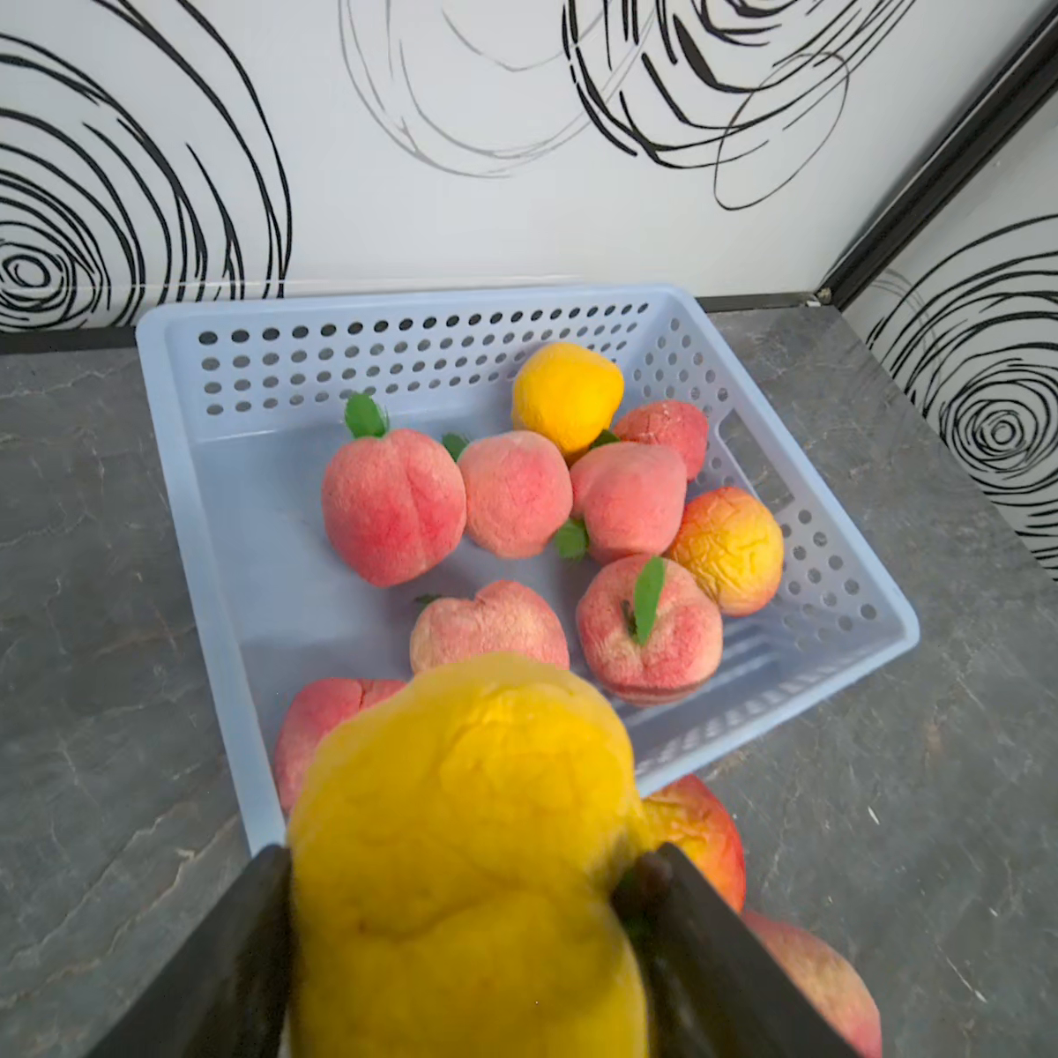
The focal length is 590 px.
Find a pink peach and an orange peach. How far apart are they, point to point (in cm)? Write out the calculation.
Pink peach: pixel (656, 670), depth ≈ 28.7 cm
Orange peach: pixel (509, 619), depth ≈ 26.6 cm
Gap across the image ≈ 7.7 cm
Depth gap = 28.7 − 26.6 = 2.1 cm
Total distance = √(gap across the image² + depth gap²) = √(7.7² + 2.1²) = 8.0 cm
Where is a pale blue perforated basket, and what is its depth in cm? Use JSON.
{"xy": [250, 368], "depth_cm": 30.7}
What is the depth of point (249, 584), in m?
0.302
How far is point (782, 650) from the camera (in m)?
0.378
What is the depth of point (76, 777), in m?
0.245
